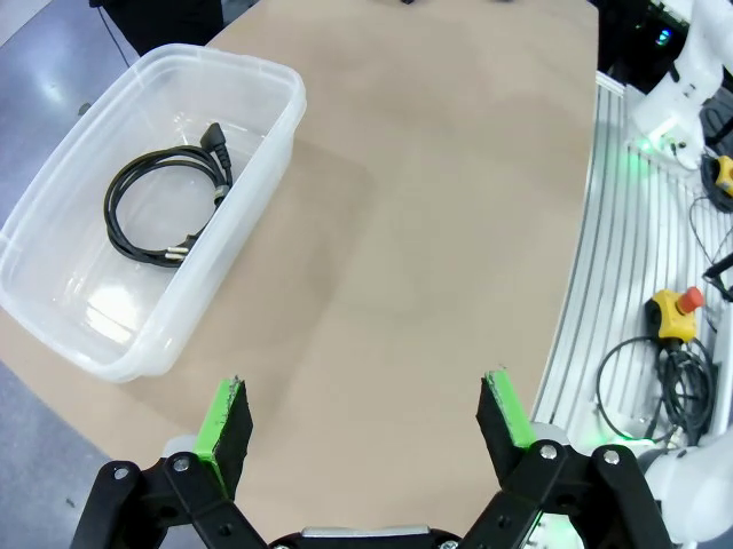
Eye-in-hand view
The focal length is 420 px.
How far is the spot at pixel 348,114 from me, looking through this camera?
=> 19.8 inches
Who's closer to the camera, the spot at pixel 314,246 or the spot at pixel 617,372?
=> the spot at pixel 314,246
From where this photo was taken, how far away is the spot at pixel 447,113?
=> 20.6 inches
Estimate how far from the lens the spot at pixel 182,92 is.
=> 16.9 inches
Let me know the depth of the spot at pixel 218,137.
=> 16.1 inches
